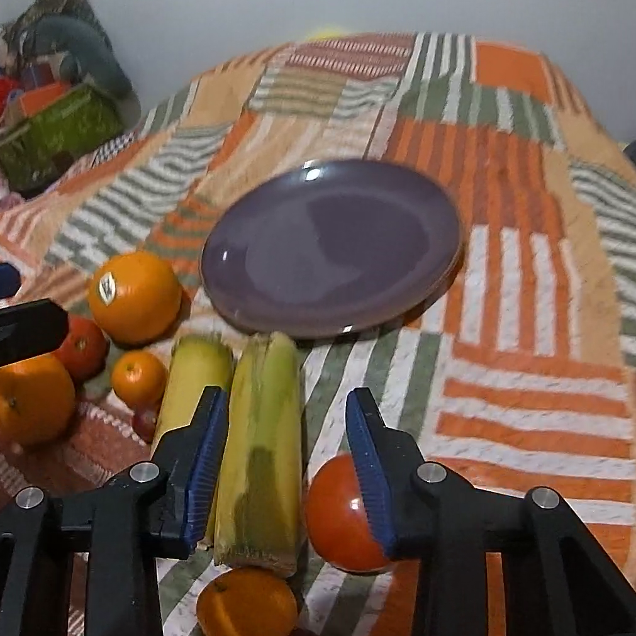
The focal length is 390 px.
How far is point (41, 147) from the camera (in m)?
1.20
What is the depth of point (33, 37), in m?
1.07
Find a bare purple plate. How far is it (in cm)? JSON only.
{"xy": [331, 248], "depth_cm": 28.0}
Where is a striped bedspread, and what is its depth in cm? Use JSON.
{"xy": [569, 364], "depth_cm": 17.6}
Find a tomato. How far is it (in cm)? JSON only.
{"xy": [334, 509], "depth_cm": 12.8}
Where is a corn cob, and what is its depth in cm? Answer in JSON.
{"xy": [258, 503], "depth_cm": 13.9}
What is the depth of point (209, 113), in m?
0.52
